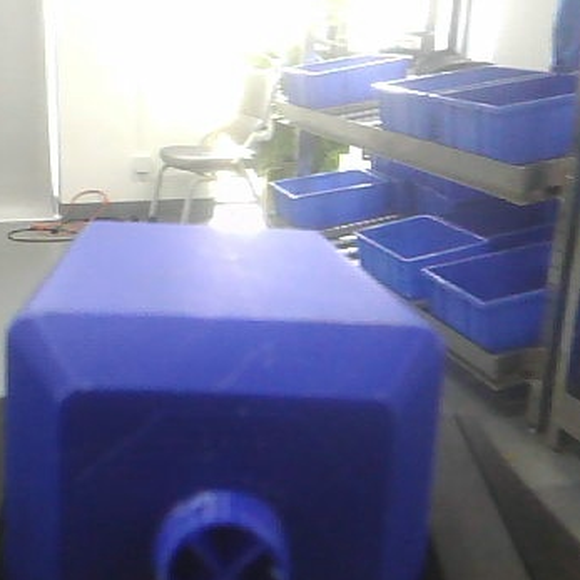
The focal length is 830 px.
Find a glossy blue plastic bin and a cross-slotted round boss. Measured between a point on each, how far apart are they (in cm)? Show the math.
Glossy blue plastic bin: at (224, 393), depth ≈ 7.6 cm
Cross-slotted round boss: at (221, 544), depth ≈ 7.7 cm
Offset across the image ≈ 1.4 cm
Depth offset = 7.7 − 7.6 = 0.1 cm
Total distance = √(offset across the image² + depth offset²) = √(1.4² + 0.1²) = 1.4 cm
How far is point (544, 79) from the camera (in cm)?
240.4
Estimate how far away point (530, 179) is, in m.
2.157
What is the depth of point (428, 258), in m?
2.553
